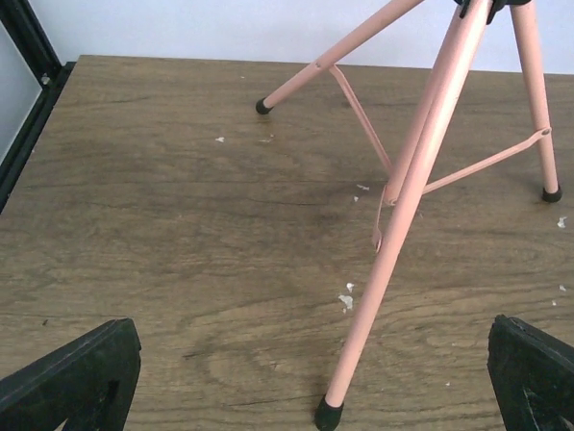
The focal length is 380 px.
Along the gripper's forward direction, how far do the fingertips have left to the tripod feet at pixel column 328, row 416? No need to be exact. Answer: 12 cm
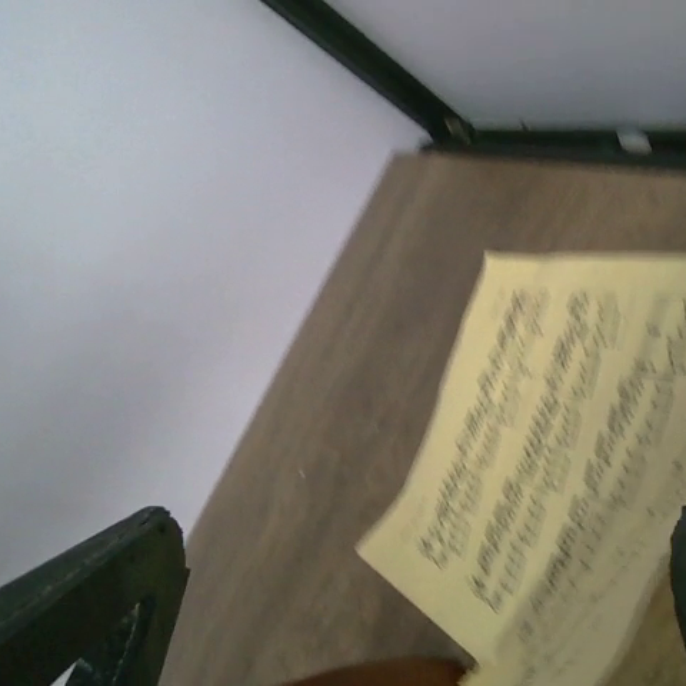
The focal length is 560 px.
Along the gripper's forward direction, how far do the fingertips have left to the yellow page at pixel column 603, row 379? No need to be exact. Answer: 17 cm
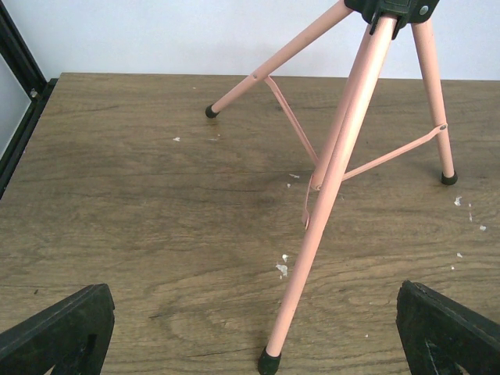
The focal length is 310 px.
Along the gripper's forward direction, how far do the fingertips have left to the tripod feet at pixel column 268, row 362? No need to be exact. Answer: 12 cm
